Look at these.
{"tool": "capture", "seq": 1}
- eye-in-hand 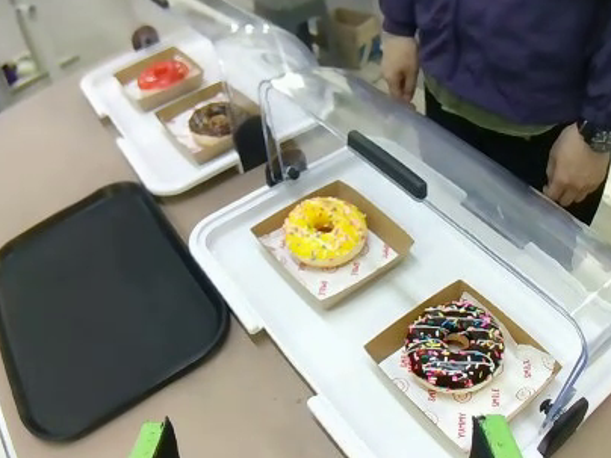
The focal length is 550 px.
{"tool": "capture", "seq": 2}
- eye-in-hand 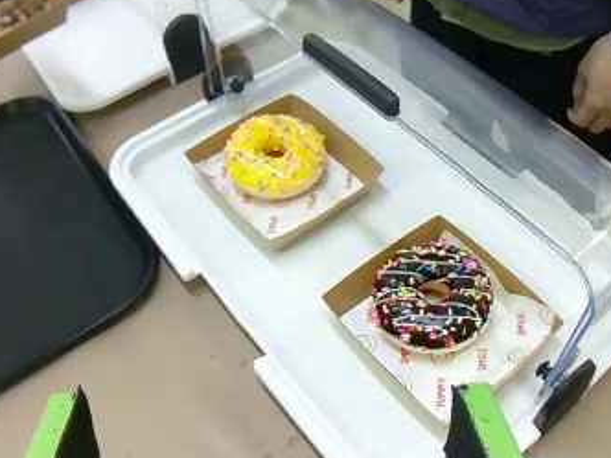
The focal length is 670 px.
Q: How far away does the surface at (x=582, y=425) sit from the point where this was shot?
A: 46.0 centimetres
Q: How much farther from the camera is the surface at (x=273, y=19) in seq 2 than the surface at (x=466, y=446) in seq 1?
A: 8.1 centimetres
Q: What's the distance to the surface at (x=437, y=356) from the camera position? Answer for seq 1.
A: 47.6 centimetres
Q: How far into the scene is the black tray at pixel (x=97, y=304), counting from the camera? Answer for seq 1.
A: 62.2 centimetres
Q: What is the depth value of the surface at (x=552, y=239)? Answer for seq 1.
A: 39.4 centimetres
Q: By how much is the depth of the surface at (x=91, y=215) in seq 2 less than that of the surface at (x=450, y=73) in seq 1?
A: 17.1 centimetres
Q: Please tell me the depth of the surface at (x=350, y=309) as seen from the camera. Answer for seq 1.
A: 56.5 centimetres
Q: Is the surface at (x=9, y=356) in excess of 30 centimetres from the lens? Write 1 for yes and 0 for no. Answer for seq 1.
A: 1
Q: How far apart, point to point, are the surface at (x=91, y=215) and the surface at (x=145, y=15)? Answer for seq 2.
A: 32.8 centimetres
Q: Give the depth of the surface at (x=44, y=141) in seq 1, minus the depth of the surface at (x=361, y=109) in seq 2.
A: 22.5 centimetres
